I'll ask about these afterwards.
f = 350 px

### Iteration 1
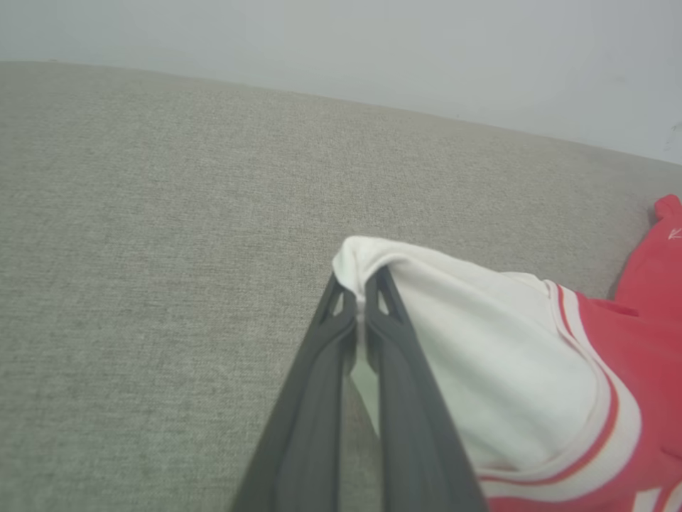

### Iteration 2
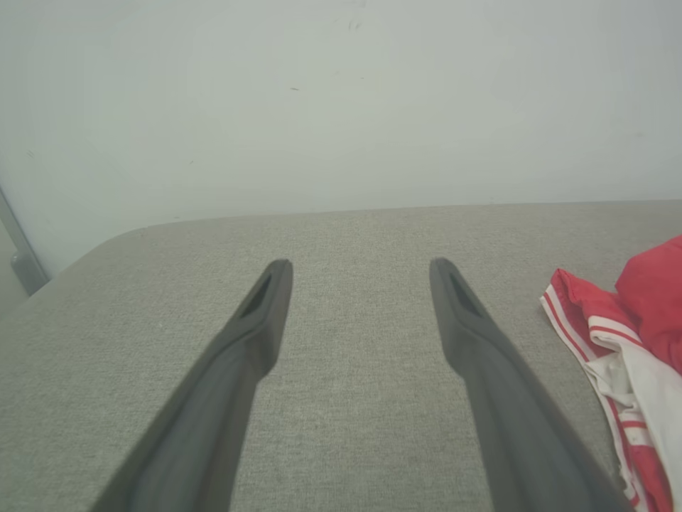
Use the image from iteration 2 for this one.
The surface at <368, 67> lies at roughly 22.7in from the camera.
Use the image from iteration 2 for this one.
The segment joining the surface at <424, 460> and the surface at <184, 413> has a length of 7.2in.
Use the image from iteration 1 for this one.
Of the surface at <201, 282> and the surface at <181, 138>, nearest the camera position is the surface at <201, 282>.
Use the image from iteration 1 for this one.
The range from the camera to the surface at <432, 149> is 13.1in.
